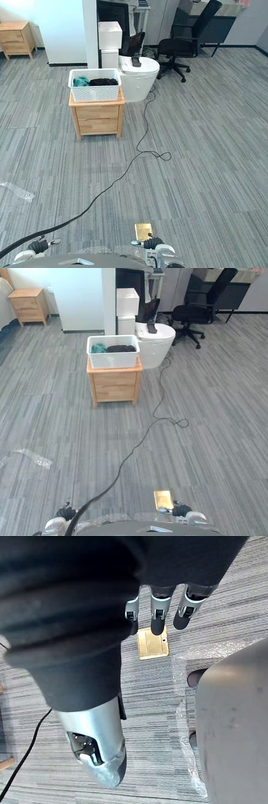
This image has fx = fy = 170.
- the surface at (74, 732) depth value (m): 0.078
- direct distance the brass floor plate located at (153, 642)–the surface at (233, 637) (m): 0.258
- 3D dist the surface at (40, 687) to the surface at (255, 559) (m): 0.715
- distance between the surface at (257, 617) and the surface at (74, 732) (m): 0.638
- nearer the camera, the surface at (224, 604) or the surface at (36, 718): surface at (224, 604)
